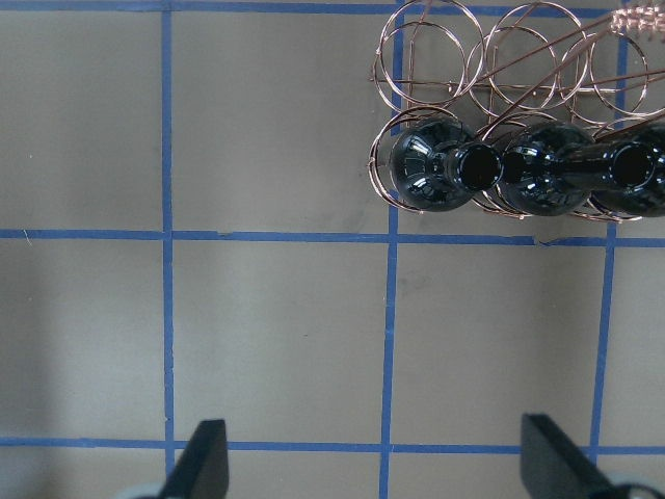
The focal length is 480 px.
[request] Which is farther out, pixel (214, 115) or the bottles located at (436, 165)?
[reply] Pixel (214, 115).
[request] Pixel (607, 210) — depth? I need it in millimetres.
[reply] 399 millimetres.
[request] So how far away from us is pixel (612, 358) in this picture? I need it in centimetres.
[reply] 53.0 centimetres.
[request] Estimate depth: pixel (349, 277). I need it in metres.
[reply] 0.520 metres.
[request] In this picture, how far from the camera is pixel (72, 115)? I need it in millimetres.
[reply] 502 millimetres.
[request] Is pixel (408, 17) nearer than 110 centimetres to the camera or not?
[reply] Yes.
